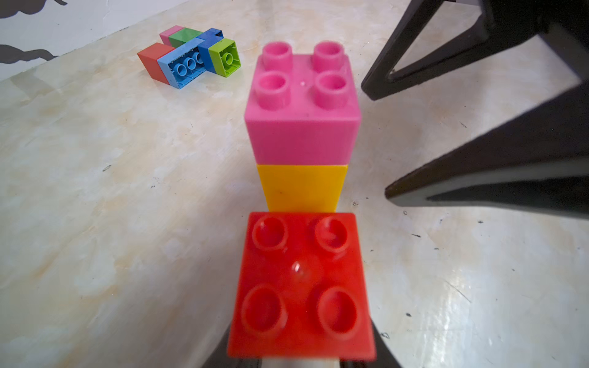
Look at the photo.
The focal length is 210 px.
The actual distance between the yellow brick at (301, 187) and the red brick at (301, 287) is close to 3.5 centimetres.
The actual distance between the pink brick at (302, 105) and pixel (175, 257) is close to 14.9 centimetres.
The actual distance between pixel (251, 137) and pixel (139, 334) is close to 14.6 centimetres.
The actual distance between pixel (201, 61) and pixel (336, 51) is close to 28.3 centimetres.
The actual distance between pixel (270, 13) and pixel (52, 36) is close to 37.7 centimetres.
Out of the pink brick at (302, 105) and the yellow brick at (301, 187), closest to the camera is the pink brick.
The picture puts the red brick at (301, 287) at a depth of 5.7 centimetres.
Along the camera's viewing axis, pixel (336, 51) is 6.8 centimetres out.
